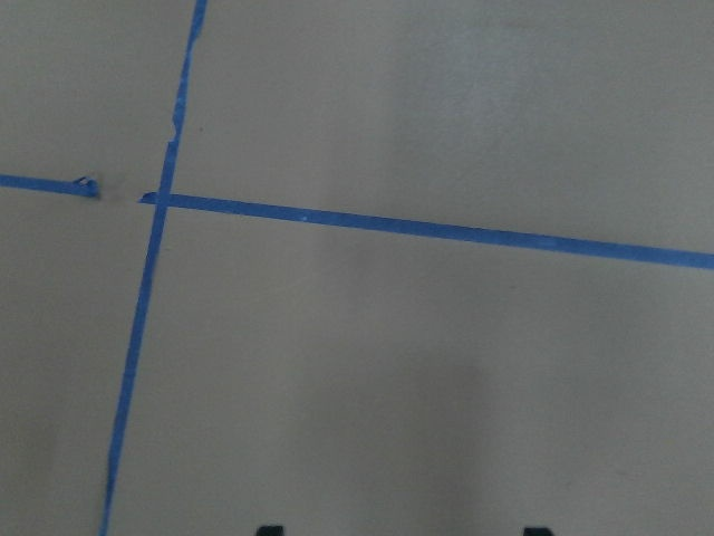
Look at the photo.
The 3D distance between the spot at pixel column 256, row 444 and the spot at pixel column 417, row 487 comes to 0.115 m.
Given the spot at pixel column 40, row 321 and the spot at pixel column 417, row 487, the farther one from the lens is the spot at pixel column 40, row 321.
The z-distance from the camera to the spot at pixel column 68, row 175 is 0.411 m.
